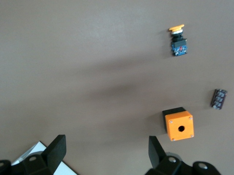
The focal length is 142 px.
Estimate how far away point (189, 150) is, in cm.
53.2
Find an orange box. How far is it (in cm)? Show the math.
Position in the image: (179, 125)
Edge pixels: (177, 112), (182, 139)
Size in pixels = sqrt((182 - 177)^2 + (139 - 112)^2) = 27 px
Actual size: about 8.5 cm
Distance = focal length * actual size / size in pixels = 142 * 8.5 / 27 = 44.7 cm
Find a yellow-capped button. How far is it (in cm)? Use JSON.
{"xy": [178, 40], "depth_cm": 38.7}
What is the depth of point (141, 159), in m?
0.54
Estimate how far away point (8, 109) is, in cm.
47.2
